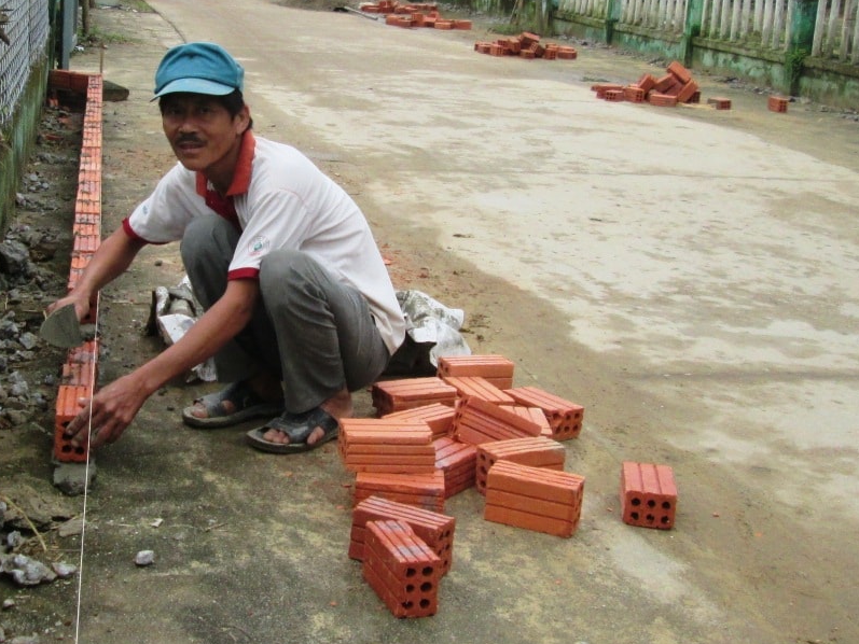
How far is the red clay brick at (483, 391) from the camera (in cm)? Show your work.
Opposite edges: (443, 379), (514, 400)
Actual span ≈ 23.1 cm
Span in the image = √((514 − 443)² + (400 − 379)²) = 74 px
Focal length ≈ 1270 px
Distance = focal length × actual span / span in the image = 1270 × 23.1 / 74 = 396.4 cm
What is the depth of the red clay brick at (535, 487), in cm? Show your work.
Opposite edges: (486, 477), (583, 490)
Actual span ≈ 26.0 cm
Span in the image = √((583 − 486)² + (490 − 477)²) = 98 px
Distance = focal length × actual span / span in the image = 1270 × 26.0 / 98 = 336.9 cm
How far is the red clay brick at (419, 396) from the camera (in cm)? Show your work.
Opposite edges: (372, 403), (456, 389)
Actual span ≈ 26.5 cm
Span in the image = √((456 − 372)² + (403 − 389)²) = 85 px
Distance = focal length × actual span / span in the image = 1270 × 26.5 / 85 = 395.9 cm
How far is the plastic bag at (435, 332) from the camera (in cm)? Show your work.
Opposite edges: (414, 288), (434, 367)
Actual span ≈ 29.2 cm
Span in the image = √((434 − 414)² + (367 − 288)²) = 81 px
Distance = focal length × actual span / span in the image = 1270 × 29.2 / 81 = 457.8 cm
